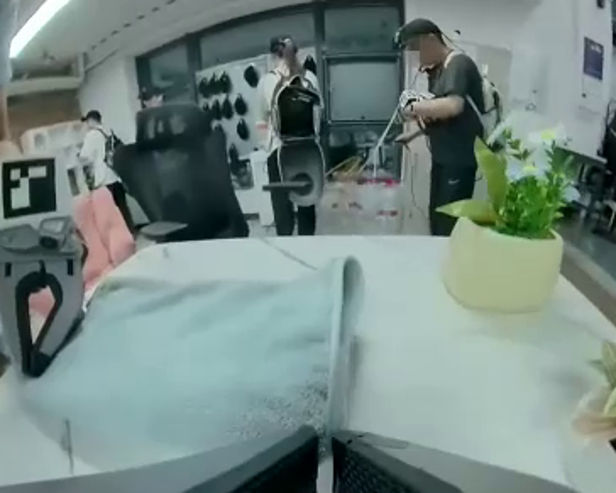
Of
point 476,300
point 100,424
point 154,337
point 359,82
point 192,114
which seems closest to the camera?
point 100,424

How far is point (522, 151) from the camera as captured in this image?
0.580 feet

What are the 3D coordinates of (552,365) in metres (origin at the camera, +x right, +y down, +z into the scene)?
(0.201, 0.085, 0.140)

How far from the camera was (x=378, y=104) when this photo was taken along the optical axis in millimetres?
2820

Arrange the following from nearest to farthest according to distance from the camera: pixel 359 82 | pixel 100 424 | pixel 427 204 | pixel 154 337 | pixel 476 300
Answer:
pixel 100 424 < pixel 154 337 < pixel 476 300 < pixel 427 204 < pixel 359 82

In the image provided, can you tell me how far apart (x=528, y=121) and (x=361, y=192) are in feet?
5.798

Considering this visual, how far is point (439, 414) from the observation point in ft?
0.414

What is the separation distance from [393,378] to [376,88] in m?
3.313

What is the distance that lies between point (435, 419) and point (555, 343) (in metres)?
0.153

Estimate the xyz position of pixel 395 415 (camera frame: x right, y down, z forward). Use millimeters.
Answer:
(54, 104, 130)

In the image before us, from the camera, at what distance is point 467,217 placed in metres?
0.214

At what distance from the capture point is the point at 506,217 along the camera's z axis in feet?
0.646

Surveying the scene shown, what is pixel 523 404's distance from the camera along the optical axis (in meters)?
0.118

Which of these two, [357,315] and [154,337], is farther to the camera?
[357,315]

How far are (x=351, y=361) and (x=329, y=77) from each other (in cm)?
340.3

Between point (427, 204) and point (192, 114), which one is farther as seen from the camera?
point (427, 204)

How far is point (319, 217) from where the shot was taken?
293.0 cm

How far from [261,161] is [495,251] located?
279.2 centimetres

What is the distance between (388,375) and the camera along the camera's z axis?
16.1 centimetres

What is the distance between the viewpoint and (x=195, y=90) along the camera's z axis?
3235mm

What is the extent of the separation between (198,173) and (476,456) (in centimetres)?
125.7

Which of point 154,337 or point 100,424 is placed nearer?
point 100,424

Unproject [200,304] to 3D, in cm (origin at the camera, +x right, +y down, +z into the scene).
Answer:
(-10.4, 5.2, 23.3)
